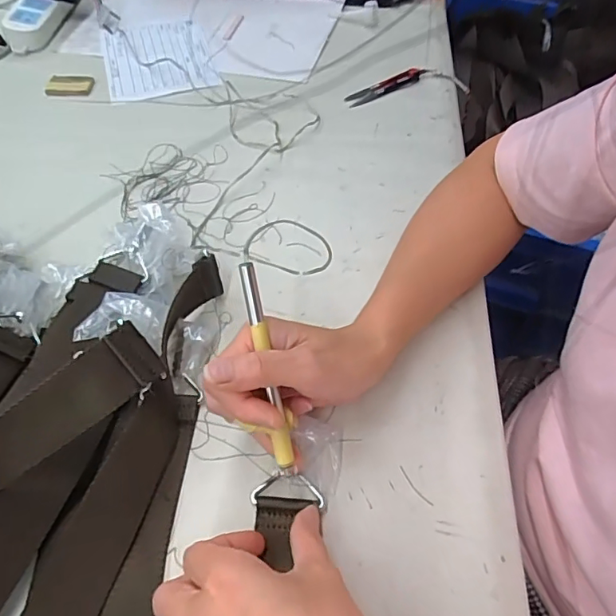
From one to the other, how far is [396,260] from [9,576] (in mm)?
327

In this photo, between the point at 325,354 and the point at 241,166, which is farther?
the point at 241,166

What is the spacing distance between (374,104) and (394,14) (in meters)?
0.261

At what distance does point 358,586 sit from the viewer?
0.298m

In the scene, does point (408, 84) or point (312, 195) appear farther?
point (408, 84)

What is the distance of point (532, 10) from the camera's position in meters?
1.365

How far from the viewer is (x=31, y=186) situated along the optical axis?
533mm

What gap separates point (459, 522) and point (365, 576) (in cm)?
6.9

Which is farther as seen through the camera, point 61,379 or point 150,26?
point 150,26

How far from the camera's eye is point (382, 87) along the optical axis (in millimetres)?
648

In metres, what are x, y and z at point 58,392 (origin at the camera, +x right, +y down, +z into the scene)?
(-0.148, 0.051, 0.304)

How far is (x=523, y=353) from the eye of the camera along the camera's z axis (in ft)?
3.116

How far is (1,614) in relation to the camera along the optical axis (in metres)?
0.288

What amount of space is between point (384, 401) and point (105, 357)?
196 mm

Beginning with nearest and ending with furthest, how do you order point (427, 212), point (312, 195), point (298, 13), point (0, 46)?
1. point (427, 212)
2. point (312, 195)
3. point (0, 46)
4. point (298, 13)

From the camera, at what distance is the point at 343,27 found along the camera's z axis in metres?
0.768

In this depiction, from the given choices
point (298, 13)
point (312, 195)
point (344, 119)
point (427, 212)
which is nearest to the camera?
point (427, 212)

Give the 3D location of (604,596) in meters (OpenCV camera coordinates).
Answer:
(0.175, 0.170, 0.301)

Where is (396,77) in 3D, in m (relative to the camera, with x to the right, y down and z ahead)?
(0.115, -0.297, 0.658)

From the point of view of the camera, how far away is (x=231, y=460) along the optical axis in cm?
35.1

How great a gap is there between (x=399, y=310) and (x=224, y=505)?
0.176 meters

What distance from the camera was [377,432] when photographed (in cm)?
36.2

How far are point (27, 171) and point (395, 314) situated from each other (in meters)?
0.432
